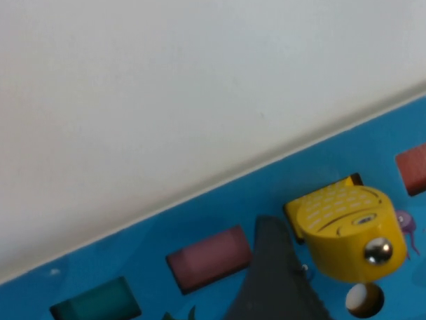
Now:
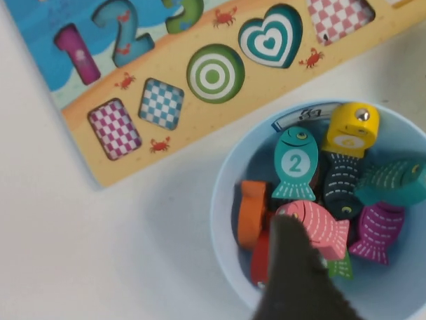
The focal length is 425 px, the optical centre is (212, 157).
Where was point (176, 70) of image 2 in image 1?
out of view
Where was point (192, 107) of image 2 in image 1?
out of view
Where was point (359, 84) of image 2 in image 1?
out of view
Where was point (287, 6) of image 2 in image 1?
out of view
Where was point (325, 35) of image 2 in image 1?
out of view
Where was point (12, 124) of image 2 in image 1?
out of view
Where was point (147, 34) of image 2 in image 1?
out of view
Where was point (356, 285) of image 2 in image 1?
out of view
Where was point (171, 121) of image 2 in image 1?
out of view
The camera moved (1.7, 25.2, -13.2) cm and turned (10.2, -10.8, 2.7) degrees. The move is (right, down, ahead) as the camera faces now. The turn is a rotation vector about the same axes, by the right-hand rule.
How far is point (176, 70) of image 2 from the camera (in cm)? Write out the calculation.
Match in image 1: out of view, so can't triangulate
Estimated depth ≈ 26.4 cm
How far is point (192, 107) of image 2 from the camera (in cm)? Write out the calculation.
Match in image 1: out of view, so can't triangulate
Estimated depth ≈ 26.4 cm
